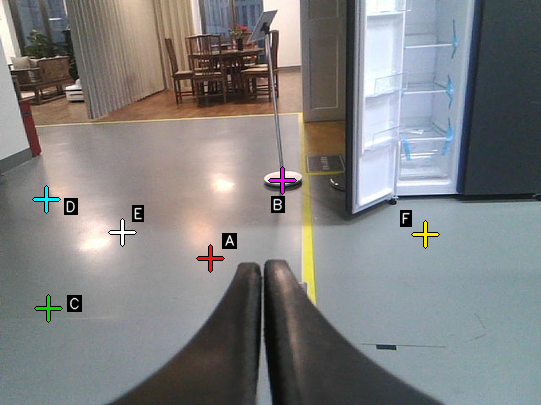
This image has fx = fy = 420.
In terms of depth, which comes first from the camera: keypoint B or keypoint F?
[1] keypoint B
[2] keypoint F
2
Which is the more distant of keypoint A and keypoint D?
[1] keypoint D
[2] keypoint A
1
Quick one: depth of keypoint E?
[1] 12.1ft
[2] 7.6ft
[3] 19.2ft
2
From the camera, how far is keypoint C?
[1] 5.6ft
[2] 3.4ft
1
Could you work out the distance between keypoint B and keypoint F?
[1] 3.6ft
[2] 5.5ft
1
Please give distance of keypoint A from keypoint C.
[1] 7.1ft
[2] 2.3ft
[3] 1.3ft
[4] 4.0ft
2
